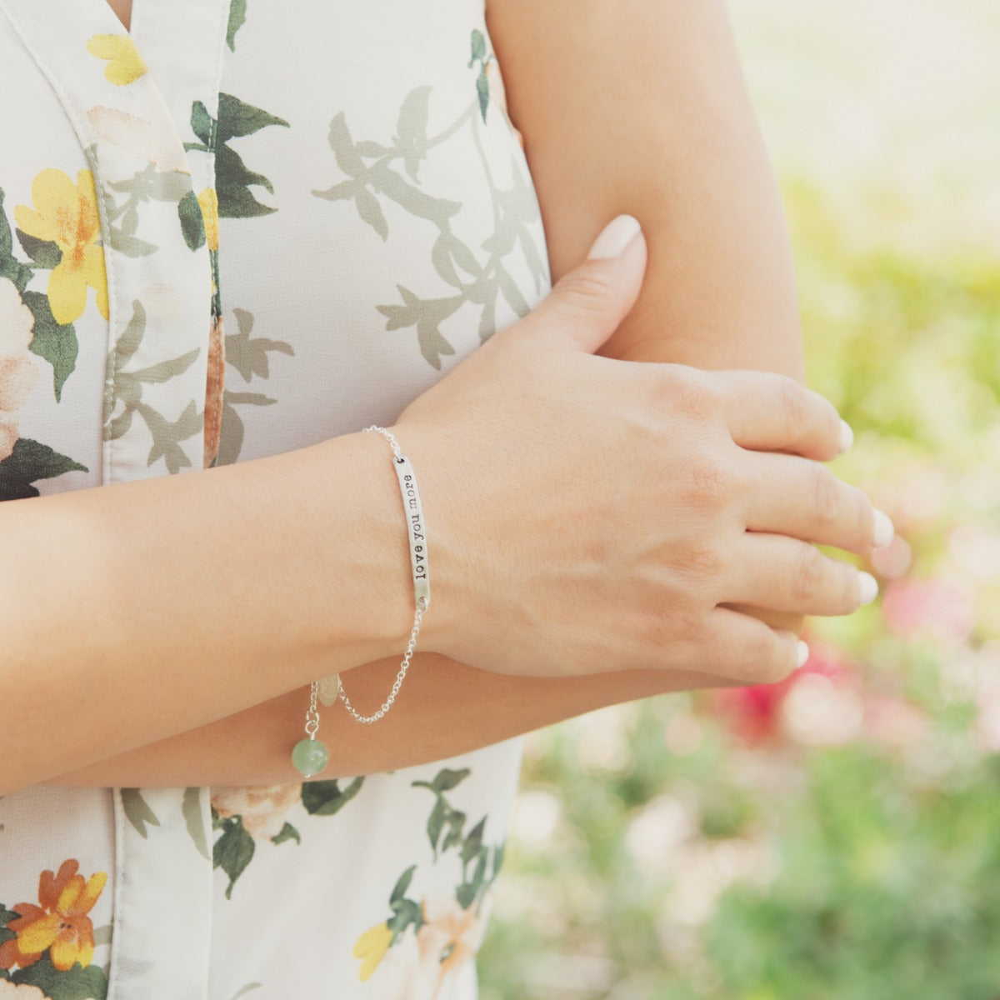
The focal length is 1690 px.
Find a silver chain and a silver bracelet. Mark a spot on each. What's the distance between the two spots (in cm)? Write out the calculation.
Silver chain: pixel (414, 631), depth ≈ 40.4 cm
Silver bracelet: pixel (331, 686), depth ≈ 42.8 cm
Gap in the image plane ≈ 2.7 cm
Depth gap = 42.8 − 40.4 = 2.4 cm
Total distance = √(gap in the image plane² + depth gap²) = √(2.7² + 2.4²) = 3.6 cm
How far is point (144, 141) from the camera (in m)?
0.398
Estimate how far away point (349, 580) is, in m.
0.392
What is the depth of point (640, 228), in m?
0.463
